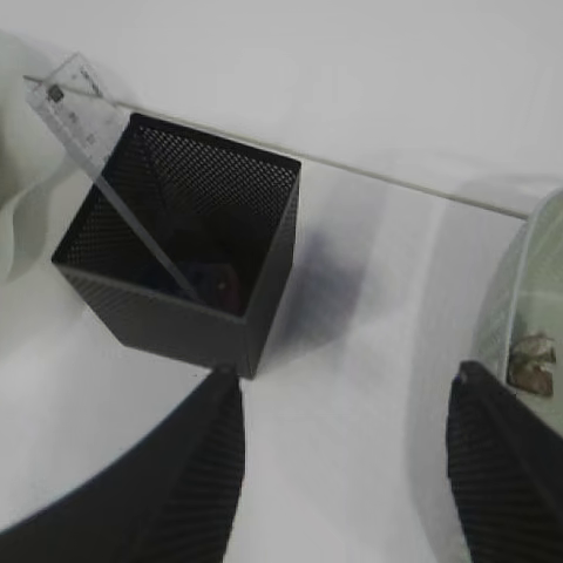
<question>Check the distance from my fingertips to the ruler. (in m) Digits only.</question>
<answer>0.152</answer>
